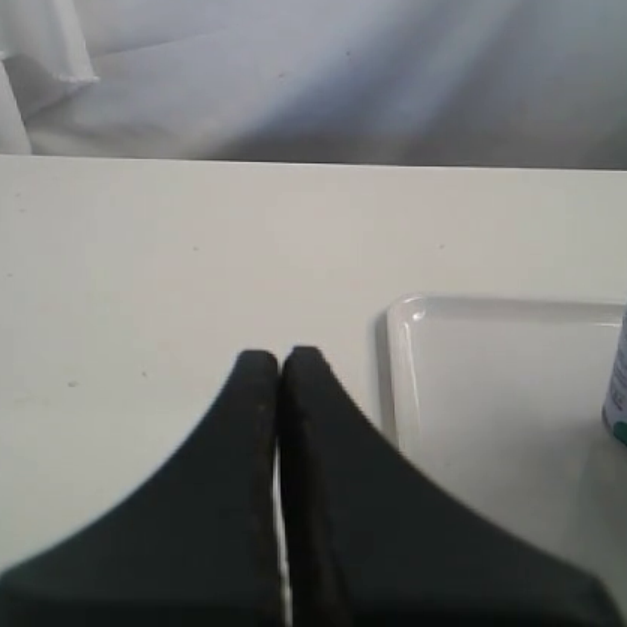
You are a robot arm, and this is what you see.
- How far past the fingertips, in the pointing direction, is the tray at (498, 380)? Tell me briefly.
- 283 millimeters more.
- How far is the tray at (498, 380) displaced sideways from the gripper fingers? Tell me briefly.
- My estimate is 132 millimeters right.
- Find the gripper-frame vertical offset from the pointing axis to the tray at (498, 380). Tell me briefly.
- Move 165 millimeters down.
